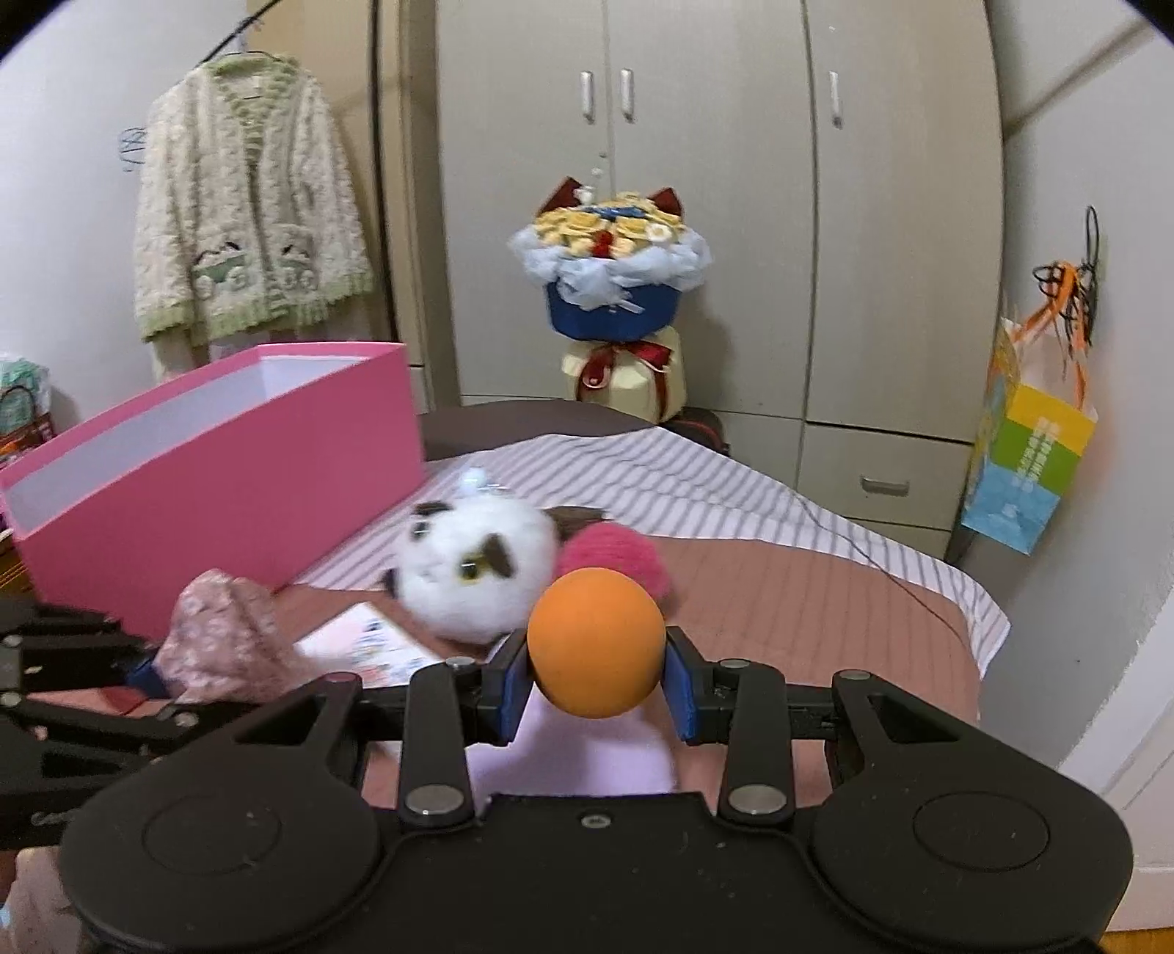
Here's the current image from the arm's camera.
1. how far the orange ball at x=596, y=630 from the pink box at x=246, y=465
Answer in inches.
about 9.2 in
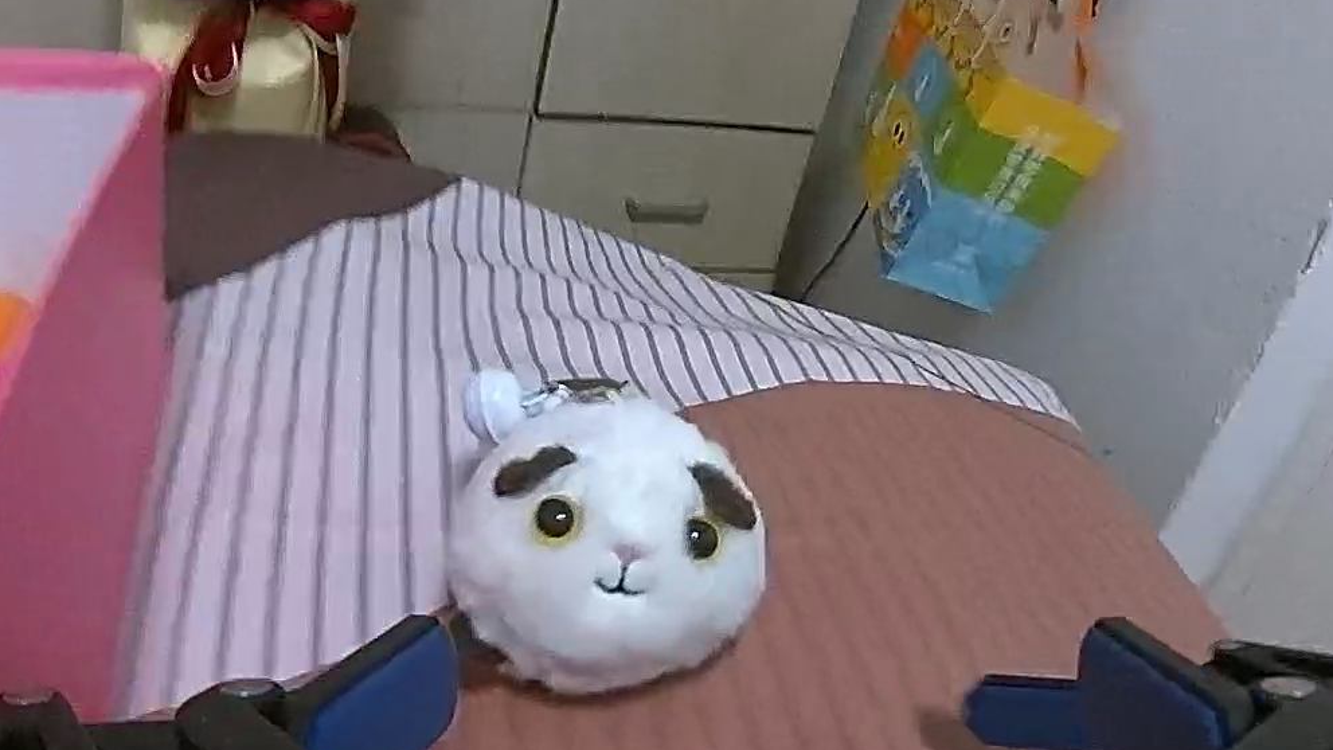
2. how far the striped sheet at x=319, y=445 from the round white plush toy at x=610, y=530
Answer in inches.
about 5.1 in
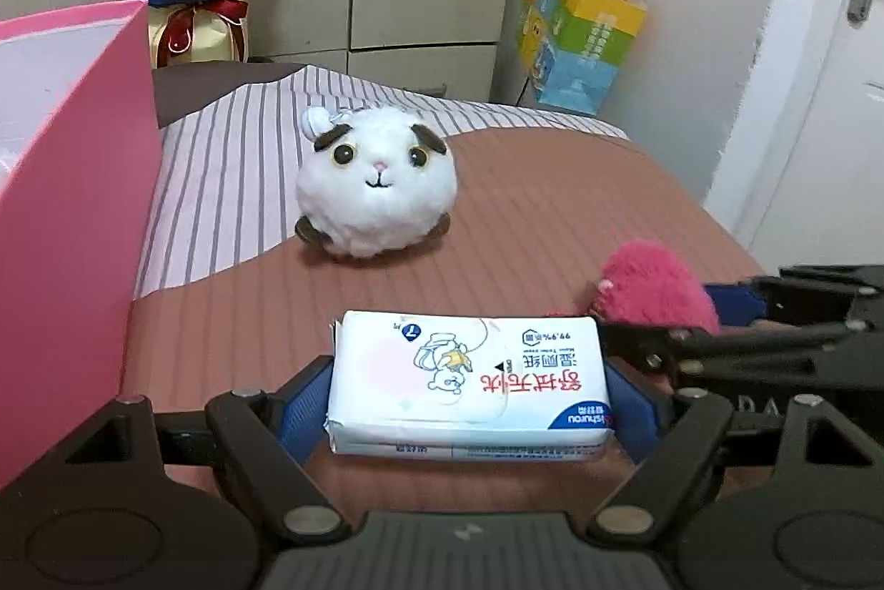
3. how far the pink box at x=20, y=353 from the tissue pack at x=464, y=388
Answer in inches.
about 4.6 in
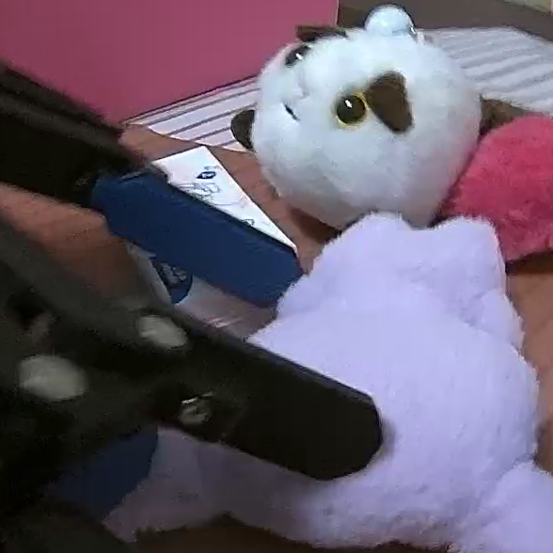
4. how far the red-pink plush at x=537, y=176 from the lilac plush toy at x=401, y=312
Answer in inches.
about 3.6 in
